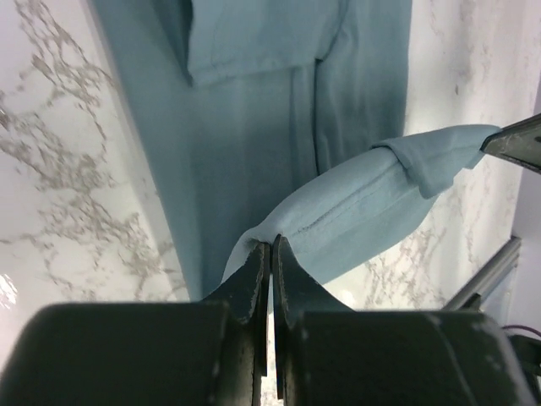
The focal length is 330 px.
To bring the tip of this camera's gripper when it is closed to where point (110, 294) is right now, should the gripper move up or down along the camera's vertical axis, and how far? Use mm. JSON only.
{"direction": "down", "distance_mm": 37}

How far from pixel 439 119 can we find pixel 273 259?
35.1 centimetres

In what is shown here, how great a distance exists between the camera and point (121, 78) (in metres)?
0.17

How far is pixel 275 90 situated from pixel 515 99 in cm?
46.9

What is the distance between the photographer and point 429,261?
475 millimetres

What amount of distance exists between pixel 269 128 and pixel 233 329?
0.21 m

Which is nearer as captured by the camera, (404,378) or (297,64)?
(404,378)

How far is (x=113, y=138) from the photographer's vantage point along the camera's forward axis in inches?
7.14

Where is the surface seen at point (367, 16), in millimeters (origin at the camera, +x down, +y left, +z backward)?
(-155, -76, -271)

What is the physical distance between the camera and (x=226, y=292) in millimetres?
87

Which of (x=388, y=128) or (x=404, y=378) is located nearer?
(x=404, y=378)

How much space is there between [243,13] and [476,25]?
32.5 cm

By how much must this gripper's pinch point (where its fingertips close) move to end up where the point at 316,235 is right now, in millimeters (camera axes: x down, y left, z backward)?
(-2, -24, -31)

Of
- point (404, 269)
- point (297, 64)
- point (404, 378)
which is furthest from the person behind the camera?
point (404, 269)

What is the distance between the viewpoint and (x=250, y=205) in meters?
0.25

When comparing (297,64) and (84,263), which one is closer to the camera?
(84,263)

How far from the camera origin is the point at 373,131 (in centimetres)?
30.2

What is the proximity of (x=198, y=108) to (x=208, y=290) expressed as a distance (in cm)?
13.1

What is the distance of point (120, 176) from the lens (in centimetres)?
18.9

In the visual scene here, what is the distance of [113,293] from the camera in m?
0.20

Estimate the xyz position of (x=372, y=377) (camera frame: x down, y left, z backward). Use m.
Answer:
(0.016, -0.009, -0.030)

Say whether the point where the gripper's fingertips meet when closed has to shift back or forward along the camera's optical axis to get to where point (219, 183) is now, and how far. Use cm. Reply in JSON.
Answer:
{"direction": "forward", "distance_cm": 8.0}

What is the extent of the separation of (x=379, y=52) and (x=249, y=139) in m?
0.15

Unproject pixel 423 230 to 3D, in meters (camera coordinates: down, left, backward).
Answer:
(0.035, -0.196, -0.436)

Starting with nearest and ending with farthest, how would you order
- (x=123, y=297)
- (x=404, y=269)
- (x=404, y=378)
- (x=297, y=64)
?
(x=404, y=378) < (x=123, y=297) < (x=297, y=64) < (x=404, y=269)

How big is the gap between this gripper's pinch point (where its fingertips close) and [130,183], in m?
0.10

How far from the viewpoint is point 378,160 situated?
0.20 m
